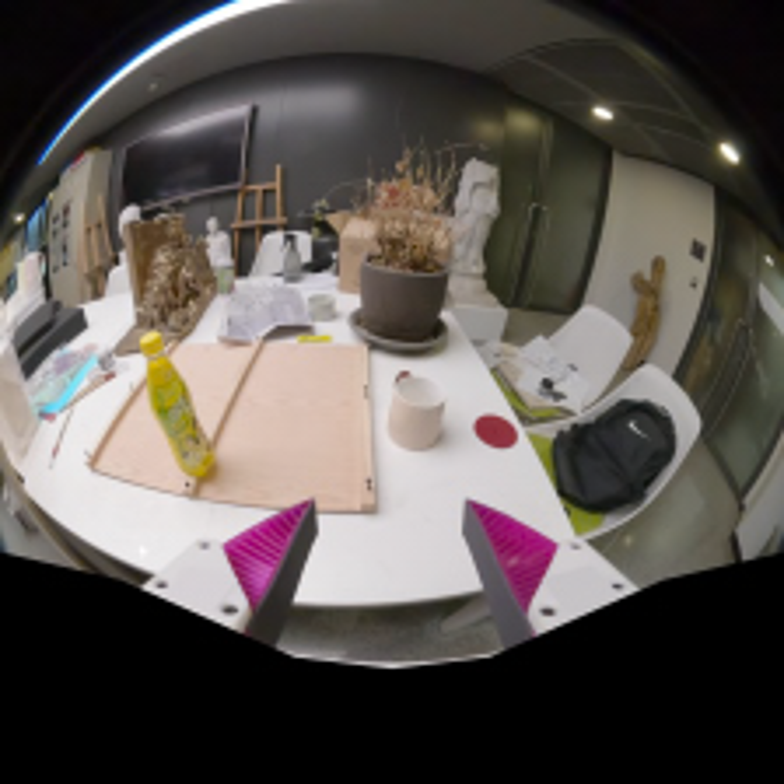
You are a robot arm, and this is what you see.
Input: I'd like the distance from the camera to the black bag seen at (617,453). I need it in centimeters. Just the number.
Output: 73.1
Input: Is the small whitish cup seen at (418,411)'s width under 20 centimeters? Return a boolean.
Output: True
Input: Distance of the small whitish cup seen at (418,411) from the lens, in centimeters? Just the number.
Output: 46.6
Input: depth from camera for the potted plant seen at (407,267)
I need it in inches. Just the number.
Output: 27.6
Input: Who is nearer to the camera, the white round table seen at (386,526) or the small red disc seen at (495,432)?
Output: white round table
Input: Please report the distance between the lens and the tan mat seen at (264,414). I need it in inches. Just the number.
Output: 21.1
